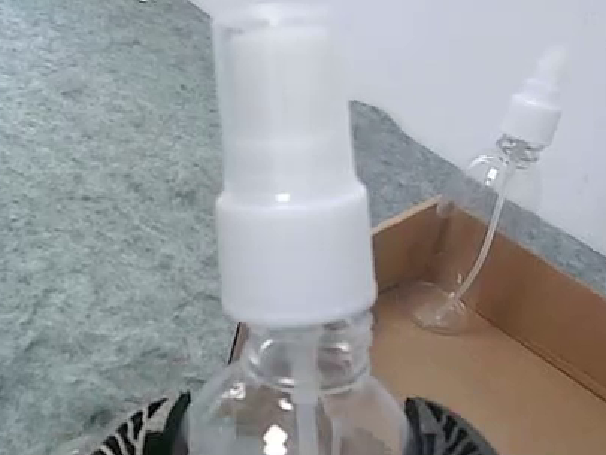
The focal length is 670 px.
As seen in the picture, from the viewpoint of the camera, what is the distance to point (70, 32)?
1.756ft

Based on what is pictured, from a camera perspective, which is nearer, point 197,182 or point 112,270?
point 112,270

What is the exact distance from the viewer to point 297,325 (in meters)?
0.096

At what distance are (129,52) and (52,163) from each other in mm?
178

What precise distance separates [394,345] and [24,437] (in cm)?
17.4

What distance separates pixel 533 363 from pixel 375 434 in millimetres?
266

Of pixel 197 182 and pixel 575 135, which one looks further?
pixel 575 135

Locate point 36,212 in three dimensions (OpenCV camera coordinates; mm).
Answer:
(-136, -7, 345)

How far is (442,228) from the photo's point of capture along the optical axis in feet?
1.194

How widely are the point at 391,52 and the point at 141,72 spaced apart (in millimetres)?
193

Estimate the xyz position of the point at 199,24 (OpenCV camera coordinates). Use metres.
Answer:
(-0.093, -0.181, 0.617)

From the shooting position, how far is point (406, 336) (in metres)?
0.339

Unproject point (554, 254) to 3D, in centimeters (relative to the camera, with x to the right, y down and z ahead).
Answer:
(16.8, 1.8, 45.3)

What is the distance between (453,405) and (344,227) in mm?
236

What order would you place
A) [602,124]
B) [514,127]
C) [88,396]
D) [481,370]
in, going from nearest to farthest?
[88,396] < [514,127] < [481,370] < [602,124]

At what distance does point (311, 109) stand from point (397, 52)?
0.465 metres

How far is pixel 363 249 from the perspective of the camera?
0.099 metres

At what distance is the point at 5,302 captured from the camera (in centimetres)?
29.0

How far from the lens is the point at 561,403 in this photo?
0.327 meters

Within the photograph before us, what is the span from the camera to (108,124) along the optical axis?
43.5 centimetres

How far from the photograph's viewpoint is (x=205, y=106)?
492 mm

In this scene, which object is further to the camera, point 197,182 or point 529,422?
point 197,182

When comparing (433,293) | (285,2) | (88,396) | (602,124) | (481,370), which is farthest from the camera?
(285,2)
